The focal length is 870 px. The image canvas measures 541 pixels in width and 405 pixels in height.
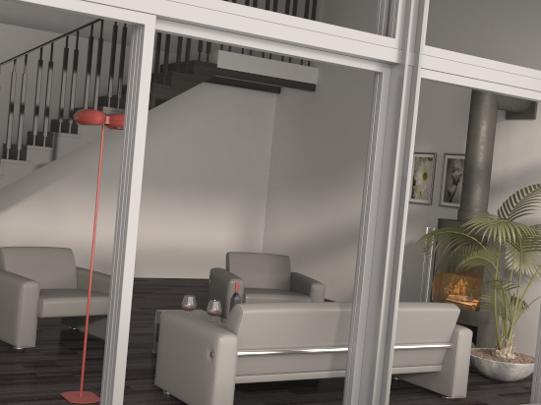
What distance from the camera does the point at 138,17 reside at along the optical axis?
13.9ft

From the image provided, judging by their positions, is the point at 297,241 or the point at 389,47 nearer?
the point at 389,47

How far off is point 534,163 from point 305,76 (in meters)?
4.05

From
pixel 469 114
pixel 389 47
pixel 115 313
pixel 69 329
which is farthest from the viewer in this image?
pixel 469 114

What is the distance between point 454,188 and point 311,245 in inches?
109

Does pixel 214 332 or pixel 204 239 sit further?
pixel 204 239

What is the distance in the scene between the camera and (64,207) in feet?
36.2

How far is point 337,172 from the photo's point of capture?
1113 cm

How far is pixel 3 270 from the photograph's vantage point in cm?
705

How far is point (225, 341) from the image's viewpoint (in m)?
5.16

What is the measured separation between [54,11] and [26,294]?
20.4 ft

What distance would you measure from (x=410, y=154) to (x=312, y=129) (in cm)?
662

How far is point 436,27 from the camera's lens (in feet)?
31.9

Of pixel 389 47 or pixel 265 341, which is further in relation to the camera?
pixel 265 341

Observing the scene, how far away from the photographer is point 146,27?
426 centimetres

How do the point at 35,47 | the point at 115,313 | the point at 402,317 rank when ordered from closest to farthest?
1. the point at 115,313
2. the point at 402,317
3. the point at 35,47

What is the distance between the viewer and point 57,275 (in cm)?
745

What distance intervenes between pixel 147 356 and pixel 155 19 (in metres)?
3.35

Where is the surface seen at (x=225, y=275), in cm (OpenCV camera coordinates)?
(-42, 69, 816)

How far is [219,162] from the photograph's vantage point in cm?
1214

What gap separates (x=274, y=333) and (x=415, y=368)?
1.30 metres

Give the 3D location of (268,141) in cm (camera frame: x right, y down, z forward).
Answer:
(-3, -88, 1252)

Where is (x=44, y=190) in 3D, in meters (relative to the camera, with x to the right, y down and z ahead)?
(-2.78, -0.15, 10.90)
